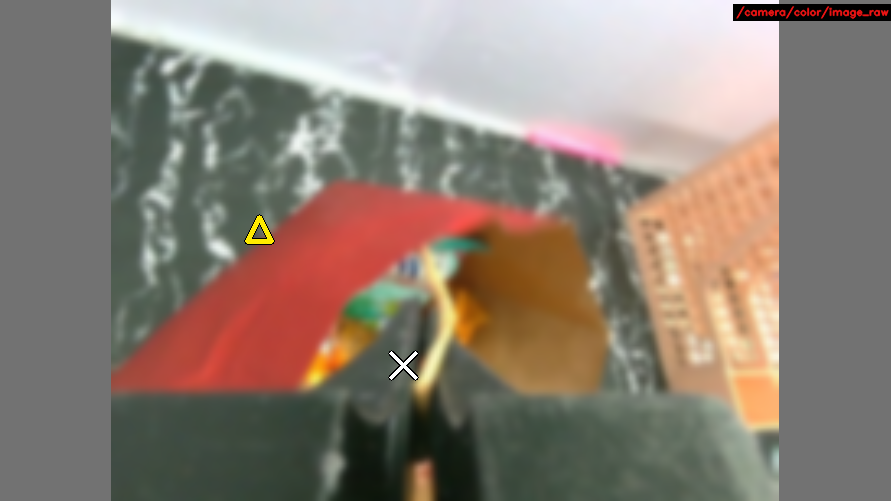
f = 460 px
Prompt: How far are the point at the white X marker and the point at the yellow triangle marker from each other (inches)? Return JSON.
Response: {"value_in": 16.5}

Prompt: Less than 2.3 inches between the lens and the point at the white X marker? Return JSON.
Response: {"value": false}

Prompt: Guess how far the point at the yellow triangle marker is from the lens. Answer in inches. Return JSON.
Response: {"value_in": 18.4}

